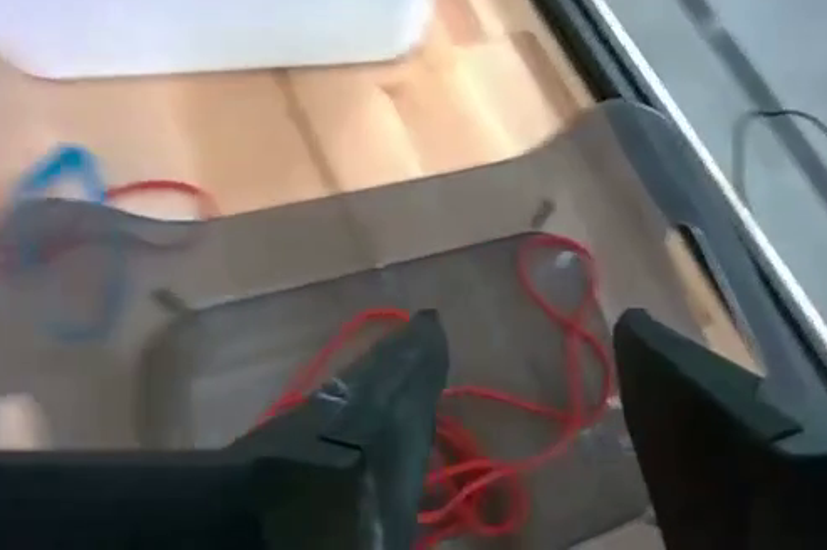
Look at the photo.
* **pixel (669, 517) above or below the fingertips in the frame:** Below
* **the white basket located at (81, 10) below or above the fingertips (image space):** Above
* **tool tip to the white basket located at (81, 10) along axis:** 12 centimetres
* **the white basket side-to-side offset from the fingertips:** Left: 16 centimetres
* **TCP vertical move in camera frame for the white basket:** Up
